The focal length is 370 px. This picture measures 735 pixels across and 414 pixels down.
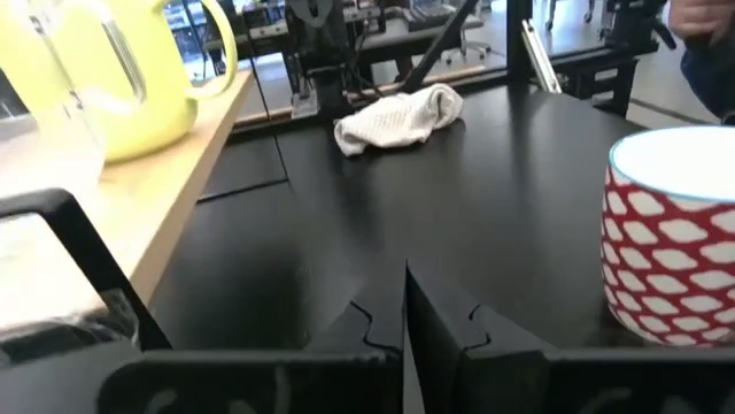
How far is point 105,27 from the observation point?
13.2cm

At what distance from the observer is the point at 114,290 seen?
0.10 m

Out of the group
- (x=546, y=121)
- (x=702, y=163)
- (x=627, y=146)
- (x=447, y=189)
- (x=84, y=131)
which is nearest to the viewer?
(x=84, y=131)

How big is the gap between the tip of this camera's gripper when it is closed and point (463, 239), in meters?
0.24

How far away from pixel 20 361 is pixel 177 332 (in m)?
0.21

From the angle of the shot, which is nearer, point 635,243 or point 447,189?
point 635,243

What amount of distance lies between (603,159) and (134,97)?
437 mm

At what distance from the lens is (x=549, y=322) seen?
24.6cm

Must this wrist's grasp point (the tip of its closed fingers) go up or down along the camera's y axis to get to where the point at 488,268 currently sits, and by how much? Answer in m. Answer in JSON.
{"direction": "down", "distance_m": 0.028}

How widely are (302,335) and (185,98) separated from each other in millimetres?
179

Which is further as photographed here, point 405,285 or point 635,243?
point 635,243

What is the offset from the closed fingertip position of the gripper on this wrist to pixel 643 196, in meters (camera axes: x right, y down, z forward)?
(0.121, -0.026, 0.066)

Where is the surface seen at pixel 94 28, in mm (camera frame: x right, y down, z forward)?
(-99, -65, 131)

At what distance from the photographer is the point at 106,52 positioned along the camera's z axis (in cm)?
13.5

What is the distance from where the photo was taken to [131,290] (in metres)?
0.10

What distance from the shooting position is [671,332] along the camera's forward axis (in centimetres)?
20.5

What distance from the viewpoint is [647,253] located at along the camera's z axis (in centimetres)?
18.8

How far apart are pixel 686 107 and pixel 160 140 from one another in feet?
9.96

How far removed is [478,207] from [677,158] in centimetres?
19.3

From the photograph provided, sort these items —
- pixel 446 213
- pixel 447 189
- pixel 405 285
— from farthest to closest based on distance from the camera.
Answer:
pixel 447 189 → pixel 446 213 → pixel 405 285

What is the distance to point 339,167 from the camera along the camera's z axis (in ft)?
1.68

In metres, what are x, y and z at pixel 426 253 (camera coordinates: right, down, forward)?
(0.049, 0.038, 0.327)

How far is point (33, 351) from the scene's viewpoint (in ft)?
0.33

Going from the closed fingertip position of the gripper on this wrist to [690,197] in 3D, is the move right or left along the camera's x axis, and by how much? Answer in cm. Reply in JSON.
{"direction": "right", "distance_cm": 13.0}

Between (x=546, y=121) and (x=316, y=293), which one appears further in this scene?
(x=546, y=121)

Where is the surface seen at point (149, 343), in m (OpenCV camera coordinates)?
(-0.066, 0.040, 0.110)

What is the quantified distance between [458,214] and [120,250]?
0.976 ft
